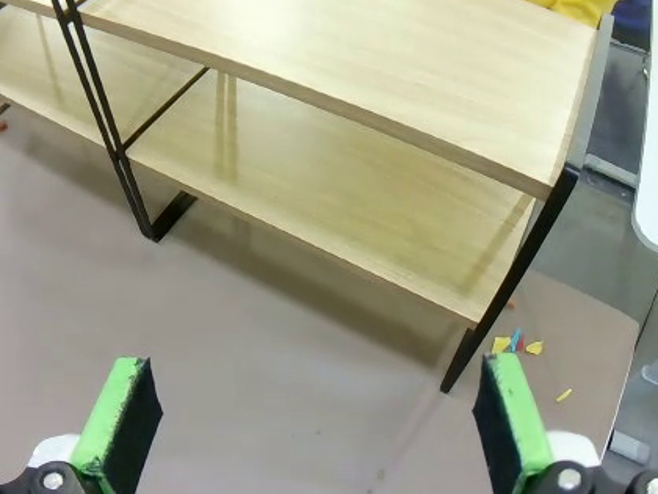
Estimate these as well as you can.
**Question:** Check which of the surface at (x=235, y=406) and the surface at (x=65, y=237) is farther from the camera.
**Answer:** The surface at (x=65, y=237)

**Question:** Check which of the surface at (x=467, y=60) and the surface at (x=229, y=480) is farther from the camera.
**Answer:** The surface at (x=229, y=480)

**Question:** Check which of the surface at (x=477, y=366) and the surface at (x=350, y=218) is farther from the camera.
**Answer:** The surface at (x=477, y=366)

**Question:** Depth to the surface at (x=14, y=115), please.
**Answer:** 77.7 centimeters

**Question:** dist the surface at (x=477, y=366) to the surface at (x=229, y=480)?
**Answer:** 27.9 centimeters

**Question:** Please estimate how far the surface at (x=65, y=237) lies from the surface at (x=467, y=60).
**Answer:** 53.6 centimeters

